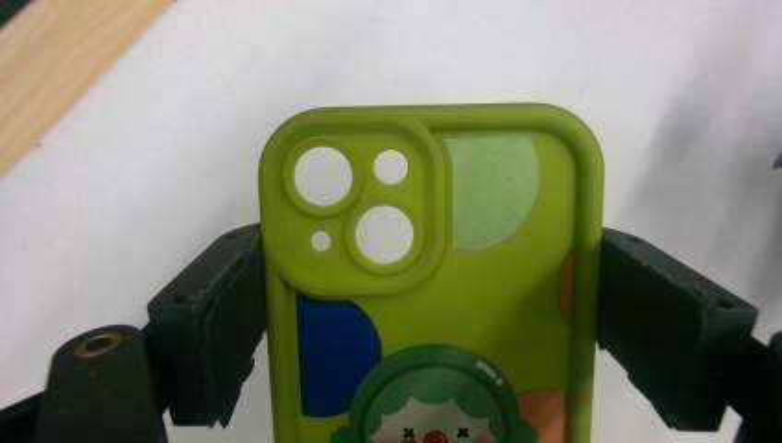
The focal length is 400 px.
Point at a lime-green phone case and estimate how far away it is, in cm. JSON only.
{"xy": [430, 202], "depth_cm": 7.8}
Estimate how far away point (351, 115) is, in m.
0.076
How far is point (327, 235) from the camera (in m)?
0.079
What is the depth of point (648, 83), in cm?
24.4
